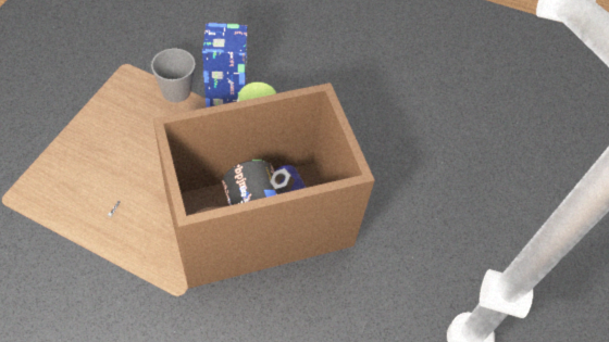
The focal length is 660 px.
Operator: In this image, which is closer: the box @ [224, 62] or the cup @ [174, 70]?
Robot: It's the box.
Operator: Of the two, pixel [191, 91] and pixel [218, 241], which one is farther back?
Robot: Pixel [191, 91], I'd say.
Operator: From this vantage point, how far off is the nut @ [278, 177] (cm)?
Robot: About 107.0 centimeters.
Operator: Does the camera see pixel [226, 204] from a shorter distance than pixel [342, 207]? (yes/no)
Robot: no
